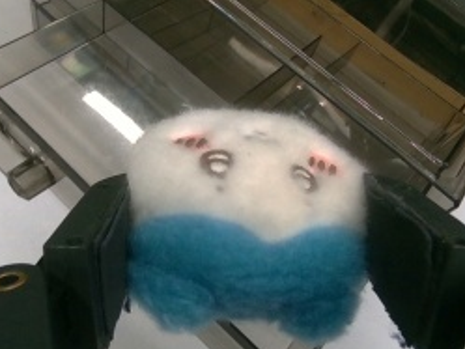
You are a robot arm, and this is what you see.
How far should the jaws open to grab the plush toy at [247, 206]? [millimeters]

48 mm

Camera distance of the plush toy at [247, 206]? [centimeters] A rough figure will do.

7 cm

